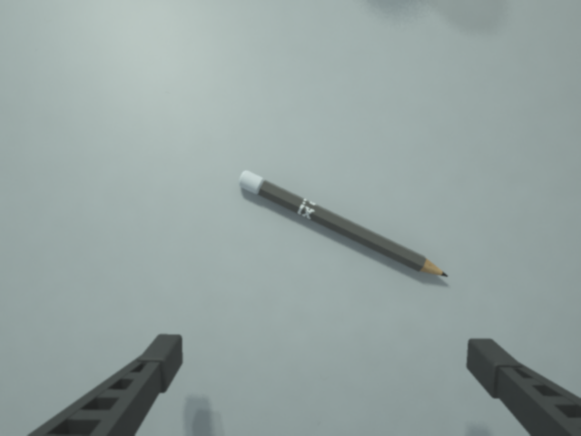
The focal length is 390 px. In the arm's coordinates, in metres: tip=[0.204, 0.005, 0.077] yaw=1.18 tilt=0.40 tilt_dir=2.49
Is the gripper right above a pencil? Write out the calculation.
Pencil: pixel (338, 223)
Going straight down, the gripper lands at: (311, 346)
Offset right in the picture ~ 0.011 m
Offset up in the picture ~ 0.050 m
Picture right, in the arm's axes = (cos(yaw), sin(yaw)) = (cos(1.18), sin(1.18)) = (0.381, 0.925)
Picture up, in the arm's axes = (-sin(yaw), cos(yaw)) = (-0.925, 0.381)
Move = offset right * picture right + offset up * picture up = 0.011 * (0.381, 0.925) + 0.050 * (-0.925, 0.381) = (-0.042, 0.029) m
Target = tip + move = (0.204, 0.005) + (-0.042, 0.029) = (0.162, 0.034) m
Distance to move = sqrt((-0.042)**2 + 0.029**2) = 0.051 m
Lined up (within 0.02 m)? 0.051 >= 0.02, so no
